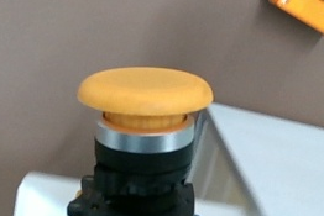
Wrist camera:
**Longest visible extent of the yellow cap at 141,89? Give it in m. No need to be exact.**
0.04

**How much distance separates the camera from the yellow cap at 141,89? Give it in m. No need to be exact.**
0.14

